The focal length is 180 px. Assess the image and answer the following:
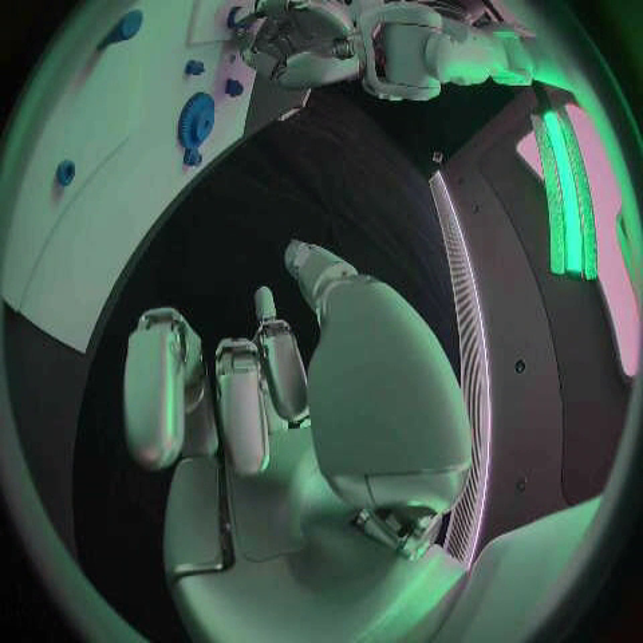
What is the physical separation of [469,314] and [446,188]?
157.6cm

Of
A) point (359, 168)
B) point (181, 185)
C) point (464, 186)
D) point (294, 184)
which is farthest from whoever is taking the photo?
point (464, 186)

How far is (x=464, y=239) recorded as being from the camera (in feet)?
4.771

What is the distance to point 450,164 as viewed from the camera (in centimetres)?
182.9

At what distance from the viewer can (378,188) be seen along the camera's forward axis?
118.0cm

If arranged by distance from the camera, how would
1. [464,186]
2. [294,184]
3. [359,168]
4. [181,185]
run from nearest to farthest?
[181,185] < [294,184] < [359,168] < [464,186]

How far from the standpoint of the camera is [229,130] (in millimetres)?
224

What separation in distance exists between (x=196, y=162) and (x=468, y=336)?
1.777 meters

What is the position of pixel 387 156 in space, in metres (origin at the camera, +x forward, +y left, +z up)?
(1.509, -0.747, 1.397)

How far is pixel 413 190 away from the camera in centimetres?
156.9

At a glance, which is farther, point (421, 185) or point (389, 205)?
point (421, 185)

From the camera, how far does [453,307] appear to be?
1350 mm

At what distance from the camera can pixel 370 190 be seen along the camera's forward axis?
1109 millimetres

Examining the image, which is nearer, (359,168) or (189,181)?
(189,181)

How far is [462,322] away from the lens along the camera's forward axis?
4.148 ft

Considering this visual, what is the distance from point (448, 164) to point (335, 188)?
2.441 meters

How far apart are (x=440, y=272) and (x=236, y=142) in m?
1.660

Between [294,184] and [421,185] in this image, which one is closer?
[294,184]

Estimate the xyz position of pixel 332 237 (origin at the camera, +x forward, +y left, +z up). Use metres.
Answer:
(0.827, -0.077, 0.321)

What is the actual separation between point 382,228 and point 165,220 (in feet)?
3.727

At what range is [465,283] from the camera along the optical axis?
1334 millimetres

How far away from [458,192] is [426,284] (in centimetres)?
154.9

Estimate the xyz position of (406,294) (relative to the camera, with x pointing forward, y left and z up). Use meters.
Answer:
(1.018, -0.548, 0.134)
